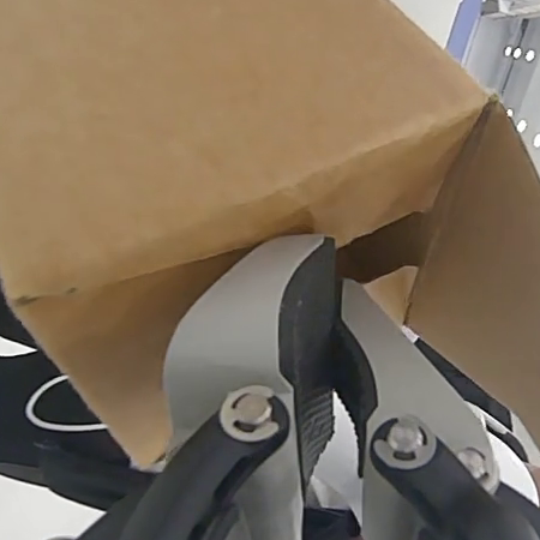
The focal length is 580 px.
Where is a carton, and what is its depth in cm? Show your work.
Pixel: (154, 106)
Opposite edges: (34, 332), (485, 90)
Apparent size = √((485 - 34)² + (332 - 90)²) = 512 px
True size ≈ 10.5 cm
Distance from the camera = focal length × true size / apparent size = 580 × 10.5 / 512 = 11.9 cm
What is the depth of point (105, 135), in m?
0.116
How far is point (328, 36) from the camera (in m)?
0.134
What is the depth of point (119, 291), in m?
0.108
